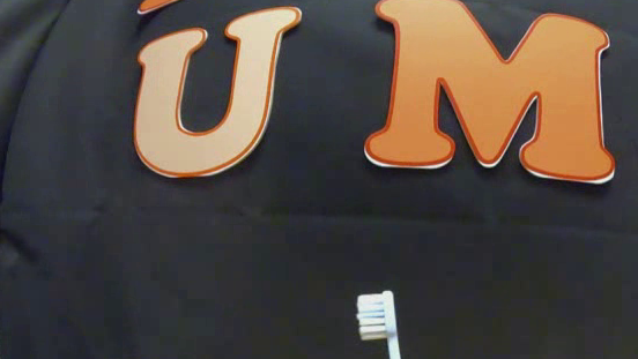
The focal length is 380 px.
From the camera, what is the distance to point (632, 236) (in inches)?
17.31

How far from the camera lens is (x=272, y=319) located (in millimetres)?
524

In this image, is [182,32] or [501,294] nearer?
[501,294]

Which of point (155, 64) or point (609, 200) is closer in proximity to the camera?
point (609, 200)

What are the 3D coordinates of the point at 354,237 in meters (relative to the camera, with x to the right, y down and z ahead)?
(0.049, 0.092, 0.513)

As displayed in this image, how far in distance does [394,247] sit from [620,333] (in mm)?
444

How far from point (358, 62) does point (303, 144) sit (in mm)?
161

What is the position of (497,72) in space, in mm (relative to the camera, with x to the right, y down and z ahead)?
(247, -195, 484)

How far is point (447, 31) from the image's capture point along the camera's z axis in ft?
1.656

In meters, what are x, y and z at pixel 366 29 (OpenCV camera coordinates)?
(0.059, -0.270, 0.533)

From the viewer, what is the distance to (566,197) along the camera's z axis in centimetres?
46.1

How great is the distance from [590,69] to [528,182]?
0.251 metres

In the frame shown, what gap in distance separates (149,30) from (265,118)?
35.8 centimetres

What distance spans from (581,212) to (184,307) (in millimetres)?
657

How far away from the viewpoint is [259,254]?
53.1 cm

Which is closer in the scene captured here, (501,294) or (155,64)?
(501,294)

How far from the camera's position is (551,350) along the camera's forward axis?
44.6 cm

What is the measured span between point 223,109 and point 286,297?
339mm

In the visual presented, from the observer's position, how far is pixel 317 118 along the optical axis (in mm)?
531

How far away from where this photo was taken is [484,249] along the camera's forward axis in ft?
1.579

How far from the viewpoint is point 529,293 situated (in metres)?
0.463
